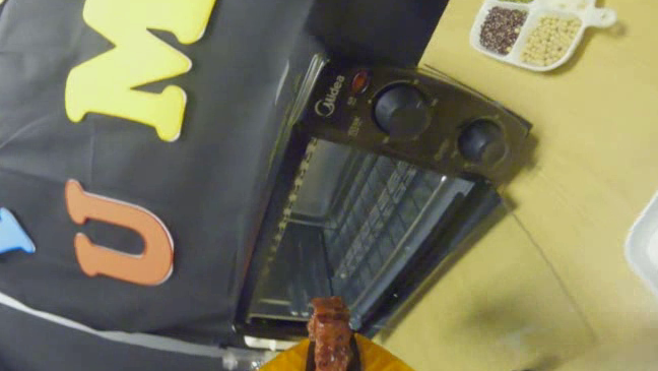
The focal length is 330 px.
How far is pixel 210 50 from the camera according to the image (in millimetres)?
511

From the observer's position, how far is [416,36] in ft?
1.706

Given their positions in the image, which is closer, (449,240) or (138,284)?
(449,240)

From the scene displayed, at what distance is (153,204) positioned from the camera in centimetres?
64.3

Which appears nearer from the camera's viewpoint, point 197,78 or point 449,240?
point 449,240

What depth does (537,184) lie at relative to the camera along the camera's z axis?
24.2 cm

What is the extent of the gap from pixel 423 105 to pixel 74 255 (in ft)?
3.073

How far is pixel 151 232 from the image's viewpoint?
2.195 ft

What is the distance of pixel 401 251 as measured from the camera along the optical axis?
0.332 m

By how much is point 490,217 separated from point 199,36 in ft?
1.831

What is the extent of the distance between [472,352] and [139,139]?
0.678m

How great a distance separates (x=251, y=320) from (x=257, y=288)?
68 mm

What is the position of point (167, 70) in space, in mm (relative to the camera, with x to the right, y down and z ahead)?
(-300, -252, 521)

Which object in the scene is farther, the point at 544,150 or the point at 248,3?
the point at 248,3

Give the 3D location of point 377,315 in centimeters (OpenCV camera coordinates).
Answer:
(5.8, 17.7, 35.9)

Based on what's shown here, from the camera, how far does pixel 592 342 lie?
14.2cm

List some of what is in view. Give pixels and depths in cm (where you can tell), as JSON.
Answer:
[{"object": "food", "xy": [331, 324]}, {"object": "toaster oven", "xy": [386, 215], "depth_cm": 37.9}]

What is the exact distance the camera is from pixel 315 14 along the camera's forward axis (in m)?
0.491
